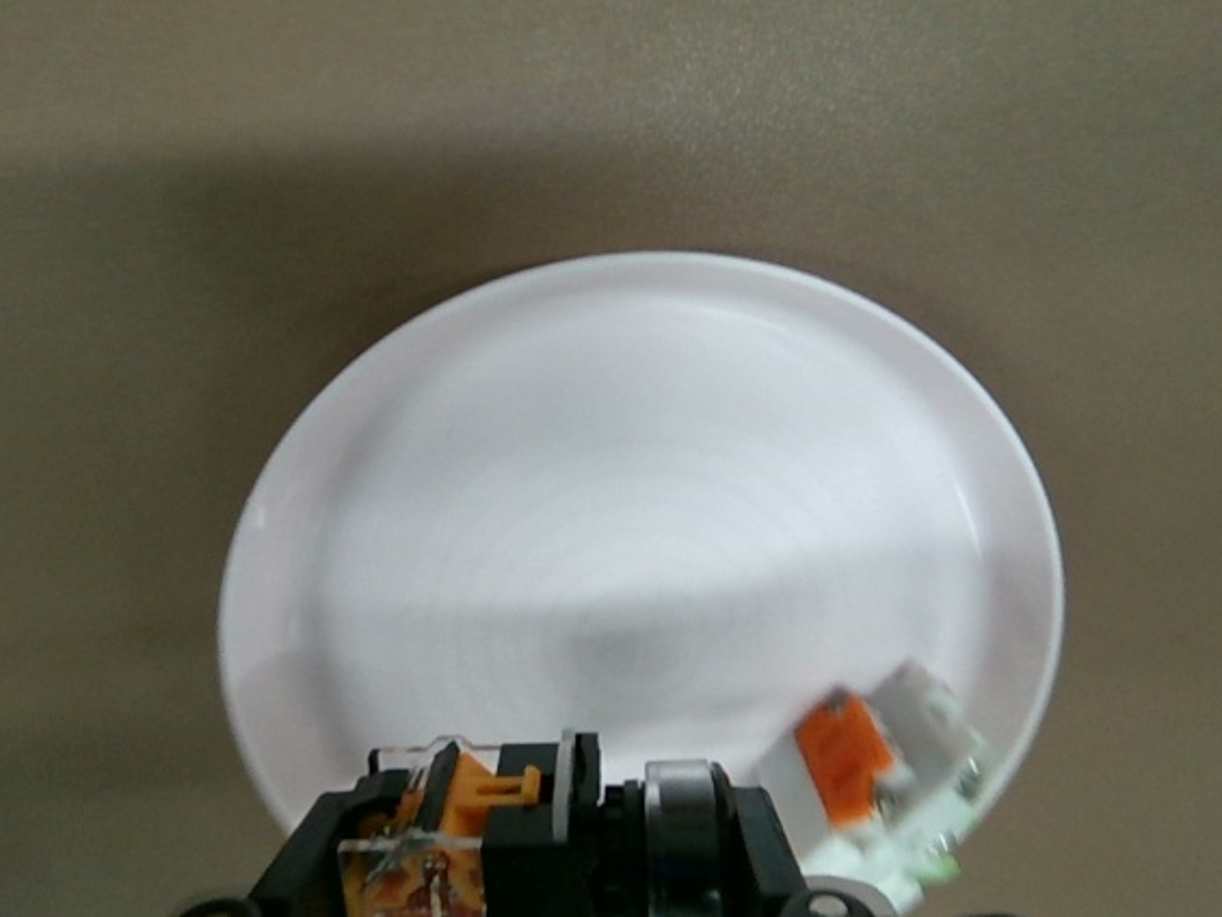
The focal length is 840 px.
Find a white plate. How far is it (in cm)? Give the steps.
Position in the image: (643, 500)
Edges: (231, 548), (1053, 520)
Apparent size = √((1053 - 231)² + (548 - 520)²) = 822 px
Physical size ≈ 17.0 cm
Distance from the camera = focal length · physical size / apparent size = 840 · 17.0 / 822 = 17.4 cm
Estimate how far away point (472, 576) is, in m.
0.191
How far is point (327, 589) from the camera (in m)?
0.188
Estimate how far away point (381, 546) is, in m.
0.186
